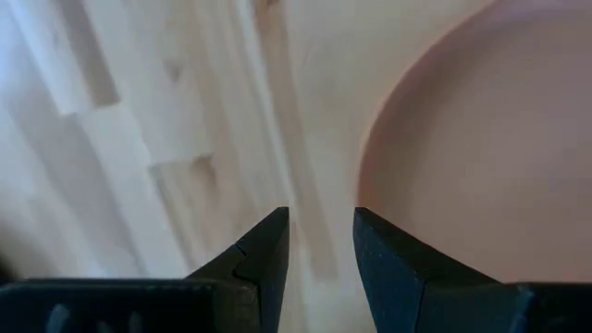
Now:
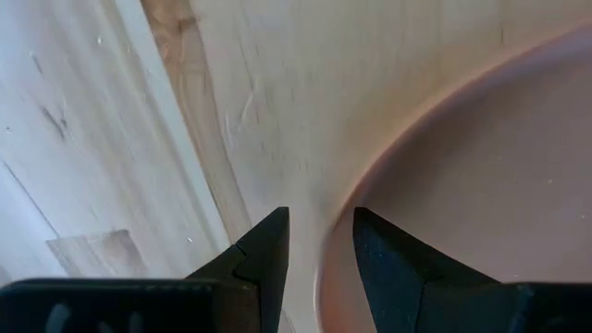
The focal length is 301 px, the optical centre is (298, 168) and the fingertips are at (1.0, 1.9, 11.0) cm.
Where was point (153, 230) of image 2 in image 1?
[230, 157]
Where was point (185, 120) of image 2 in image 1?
[265, 71]
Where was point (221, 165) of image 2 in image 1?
[288, 105]
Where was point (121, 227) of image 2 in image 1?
[207, 154]
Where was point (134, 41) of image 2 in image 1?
[239, 15]
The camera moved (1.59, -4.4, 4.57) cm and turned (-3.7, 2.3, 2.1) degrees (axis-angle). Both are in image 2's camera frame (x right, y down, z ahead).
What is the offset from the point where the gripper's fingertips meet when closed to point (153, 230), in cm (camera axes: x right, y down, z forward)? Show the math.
In image 1: (230, 157)
Lens distortion: small
Without the rotation = (230, 157) rotated by (3.7, -2.3, -2.1) degrees = (216, 140)
Shift in y = 140 − 230 = -90 px
Pixels from centre = 140 − 168 = -28 px
Depth = (focal length × move down − pixels from centre × move ahead) / shift = (301 × (-4.4) − (-28) × 4.57) / (-90) = (-1324.4 − (-127.96)) / (-90) = -1196.44 / (-90) = 13.3 cm
Right of the camera = (x − centre x) × depth / focal length = (153 − 298) × 13.3 / 301 = -6.4 cm
Down from the camera = (y − centre y) × depth / focal length = (230 − 168) × 13.3 / 301 = 2.7 cm
From the fingertips = (right, down, depth) − fingertips = (-6.4, 2.7, 13.3) − (1.0, 1.9, 11.0) = (-7.4, 0.8, 2.3) cm
Would closing now pinch that exact spot? no
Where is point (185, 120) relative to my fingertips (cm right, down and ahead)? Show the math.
In image 1: (265, 71)
Lens distortion: small
Without the rotation = (265, 71) rotated by (3.7, -2.3, -2.1) degrees = (248, 50)
Shift in y = 50 − 120 = -70 px
Pixels from centre = 50 − 168 = -118 px
Depth = (focal length × move down − pixels from centre × move ahead) / shift = (301 × (-4.4) − (-118) × 4.57) / (-70) = (-1324.4 − (-539.26)) / (-70) = -785.14 / (-70) = 11.2 cm
Right of the camera = (x − centre x) × depth / focal length = (185 − 298) × 11.2 / 301 = -4.2 cm
Down from the camera = (y − centre y) × depth / focal length = (120 − 168) × 11.2 / 301 = -1.8 cm
From the fingertips = (right, down, depth) − fingertips = (-4.2, -1.8, 11.2) − (1.0, 1.9, 11.0) = (-5.2, -3.7, 0.2) cm
Would closing now pinch that exact spot? no
